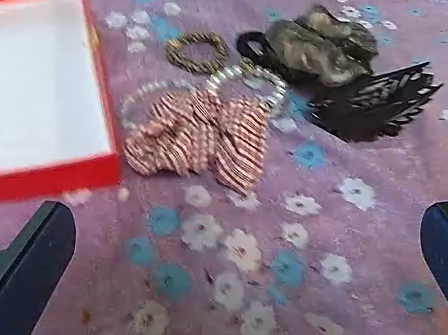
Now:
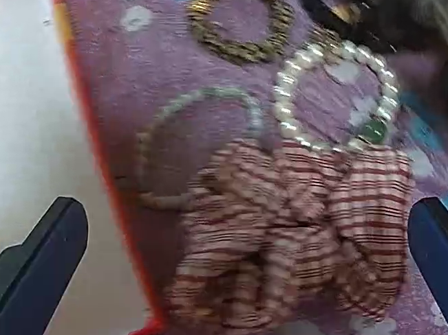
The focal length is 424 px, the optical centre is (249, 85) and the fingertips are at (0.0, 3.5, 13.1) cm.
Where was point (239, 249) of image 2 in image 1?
[163, 123]
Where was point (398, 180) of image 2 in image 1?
[258, 112]
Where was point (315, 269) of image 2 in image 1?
[203, 145]
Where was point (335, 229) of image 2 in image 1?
[217, 127]
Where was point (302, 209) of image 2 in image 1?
[201, 116]
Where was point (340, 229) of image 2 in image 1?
[220, 128]
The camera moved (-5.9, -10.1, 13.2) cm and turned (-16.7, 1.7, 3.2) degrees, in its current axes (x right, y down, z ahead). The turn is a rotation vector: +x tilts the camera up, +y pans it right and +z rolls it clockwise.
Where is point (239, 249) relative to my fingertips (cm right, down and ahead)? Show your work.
In image 1: (163, 123)
Lens distortion: small
With the camera's turn undone = (163, 123) rotated by (16.7, -1.7, -3.2) degrees = (147, 3)
Disparity in y = 3 - 249 = -246 px
Pixels from centre = 3 - 85 = -82 px
Depth = (focal length × move down - pixels from centre × move ahead) / disparity = (424 × (-10.1) - (-82) × 13.2) / (-246) = (-4282.4 - (-1082.4)) / (-246) = -3200 / (-246) = 13.0 cm
Right of the camera ≈ -0.3 cm
Down from the camera ≈ 5.3 cm
Offset = (right, down, depth) - fingertips = (-0.3, 5.3, 13.0) - (0.0, 3.5, 13.1) = (-0.3, 1.8, -0.1) cm
Between the fingers? maybe
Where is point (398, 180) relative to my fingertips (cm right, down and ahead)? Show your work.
In image 1: (258, 112)
Lens distortion: large, but it has little effect on this depth
With the camera's turn undone = (258, 112) rotated by (16.7, -1.7, -3.2) degrees = (243, -13)
Disparity in y = -13 - 180 = -193 px
Pixels from centre = -13 - 85 = -98 px
Depth = (focal length × move down - pixels from centre × move ahead) / disparity = (424 × (-10.1) - (-98) × 13.2) / (-193) = (-4282.4 - (-1293.6)) / (-193) = -2988.8 / (-193) = 15.5 cm
Right of the camera ≈ 5.8 cm
Down from the camera ≈ 3.7 cm
Offset = (right, down, depth) - fingertips = (5.8, 3.7, 15.5) - (0.0, 3.5, 13.1) = (5.8, 0.2, 2.4) cm
Between the fingers? no
